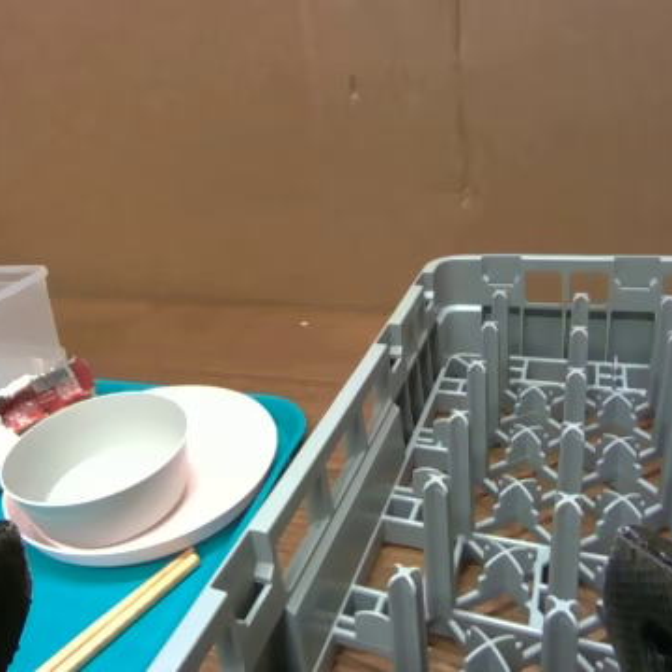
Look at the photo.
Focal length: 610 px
**Across the image, toward the bowl at (98, 467), which way does the pale pink round plate at (230, 422) need to go? Left or right?**
left

**Moving 0.6 m along the pointing direction, do the gripper's fingertips undershoot the pale pink round plate at (230, 422)? Return a boolean.**
false

**Will the fingertips stop short of the bowl at (98, 467) if the gripper is pushed forward 0.2 m? Return a boolean.**
true

